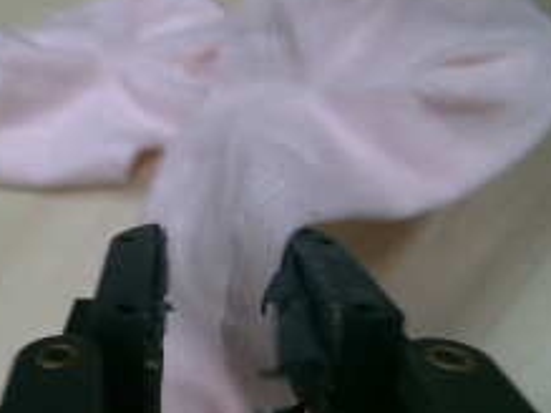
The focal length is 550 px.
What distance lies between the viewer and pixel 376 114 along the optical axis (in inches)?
4.74

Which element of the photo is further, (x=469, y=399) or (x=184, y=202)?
(x=184, y=202)

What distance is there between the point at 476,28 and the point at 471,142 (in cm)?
2.2

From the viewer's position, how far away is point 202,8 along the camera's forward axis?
0.708 ft

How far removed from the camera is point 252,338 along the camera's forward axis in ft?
0.35

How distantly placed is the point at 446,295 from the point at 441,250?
14 millimetres

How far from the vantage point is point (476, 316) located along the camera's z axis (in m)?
0.16

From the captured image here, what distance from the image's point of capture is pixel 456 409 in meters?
0.07

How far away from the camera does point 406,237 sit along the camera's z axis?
0.17 metres

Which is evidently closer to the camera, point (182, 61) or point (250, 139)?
point (250, 139)

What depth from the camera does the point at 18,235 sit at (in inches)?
7.22

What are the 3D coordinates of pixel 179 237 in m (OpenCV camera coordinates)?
(-0.023, 0.008, 0.130)

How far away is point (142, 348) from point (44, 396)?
16 millimetres

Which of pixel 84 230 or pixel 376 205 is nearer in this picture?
pixel 376 205

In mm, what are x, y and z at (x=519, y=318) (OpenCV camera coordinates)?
(64, 31, 159)

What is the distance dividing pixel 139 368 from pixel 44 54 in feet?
0.52

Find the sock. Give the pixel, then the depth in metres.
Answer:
[345, 81], 0.127 metres

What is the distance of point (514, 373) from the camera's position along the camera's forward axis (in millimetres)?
152
